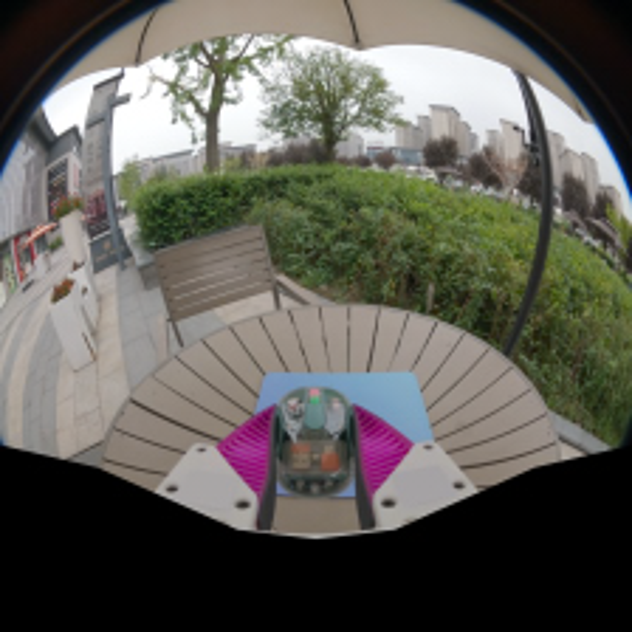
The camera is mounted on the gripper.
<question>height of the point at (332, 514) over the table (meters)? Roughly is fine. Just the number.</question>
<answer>0.00</answer>
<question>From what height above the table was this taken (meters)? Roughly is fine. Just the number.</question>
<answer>0.31</answer>
